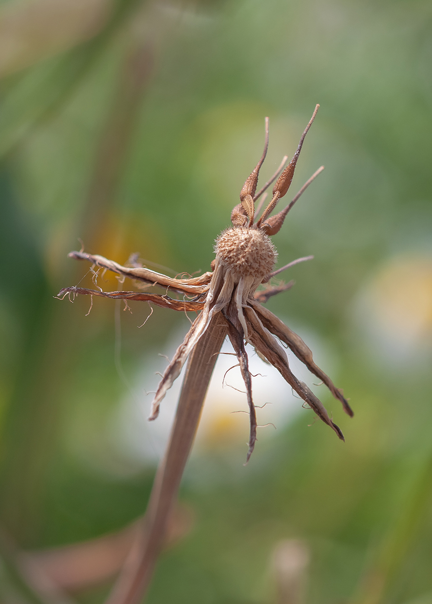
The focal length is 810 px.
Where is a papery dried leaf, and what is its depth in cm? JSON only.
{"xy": [137, 298], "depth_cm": 8.5}
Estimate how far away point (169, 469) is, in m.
0.090
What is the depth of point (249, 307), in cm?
8.3
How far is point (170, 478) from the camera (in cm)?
9.1
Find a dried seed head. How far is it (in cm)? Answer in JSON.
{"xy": [246, 252], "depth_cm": 8.2}
